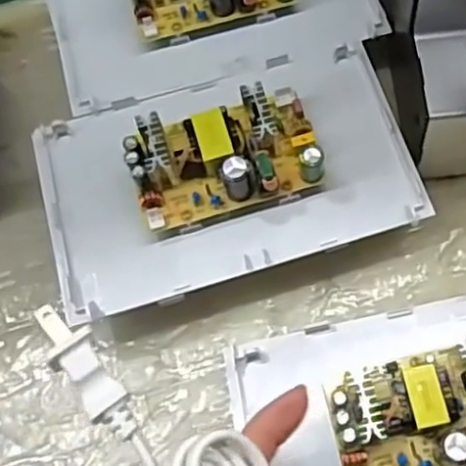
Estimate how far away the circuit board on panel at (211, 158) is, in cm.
36.3
